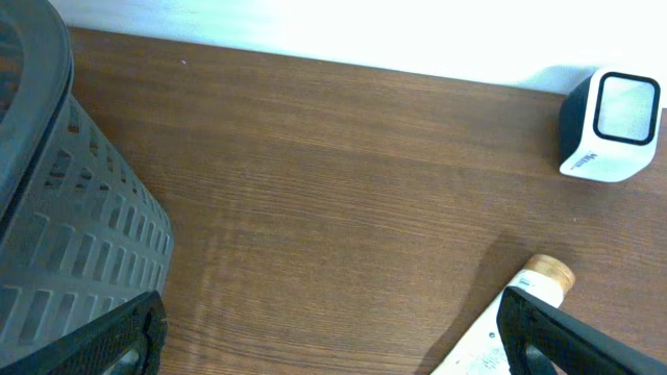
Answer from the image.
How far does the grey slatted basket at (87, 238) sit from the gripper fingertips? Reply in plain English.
8.1 inches away.
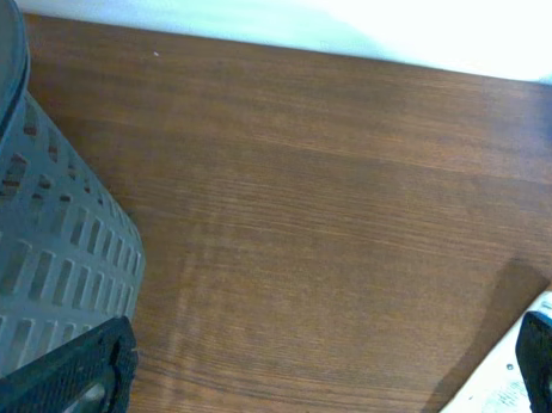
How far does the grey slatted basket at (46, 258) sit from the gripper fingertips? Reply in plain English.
8.1 inches away.
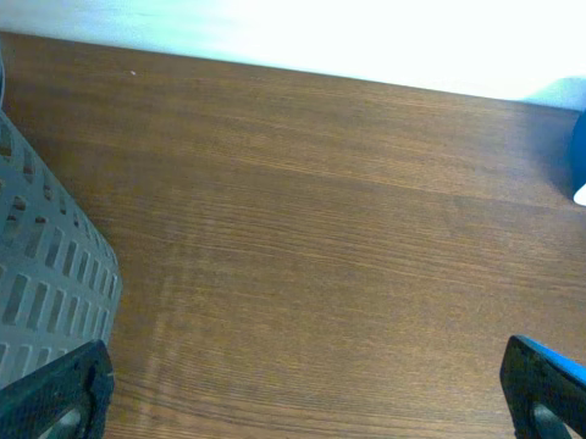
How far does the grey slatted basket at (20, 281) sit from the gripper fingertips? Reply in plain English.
8.2 inches away.
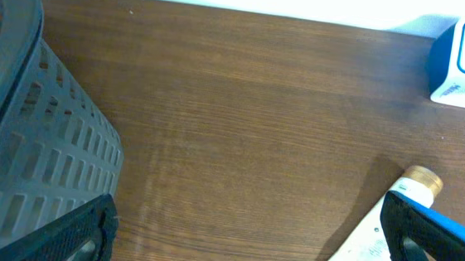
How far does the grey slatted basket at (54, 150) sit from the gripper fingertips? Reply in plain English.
8.1 inches away.
